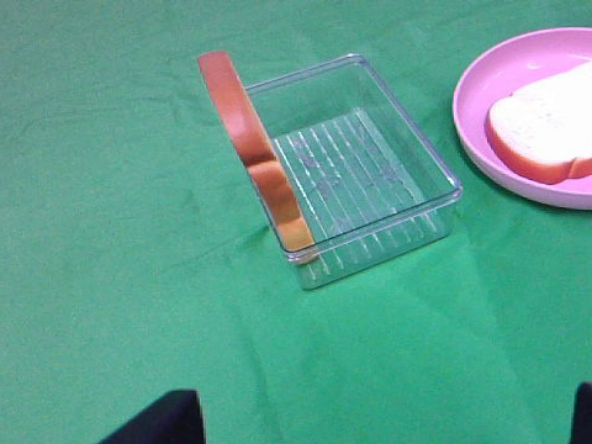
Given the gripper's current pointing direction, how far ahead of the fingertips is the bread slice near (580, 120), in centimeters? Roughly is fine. 40 centimeters.
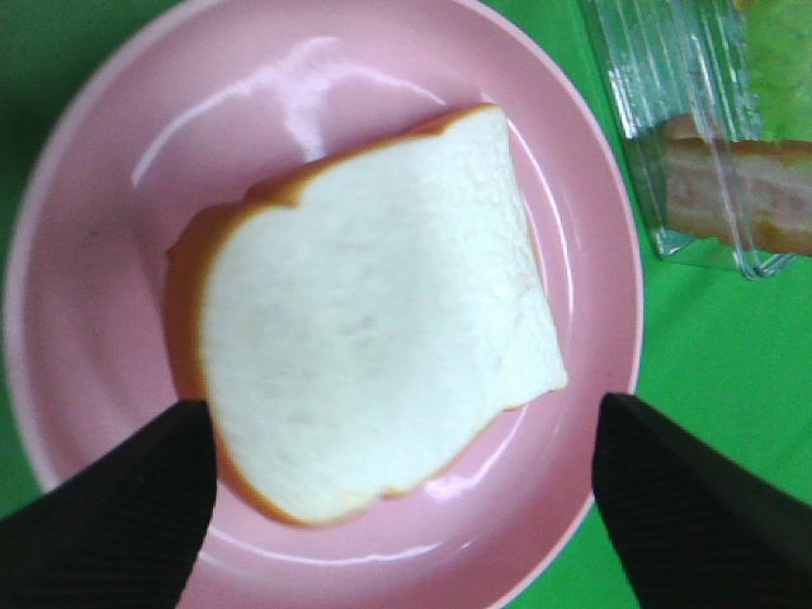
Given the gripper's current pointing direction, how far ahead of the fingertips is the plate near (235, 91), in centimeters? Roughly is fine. 9 centimeters.
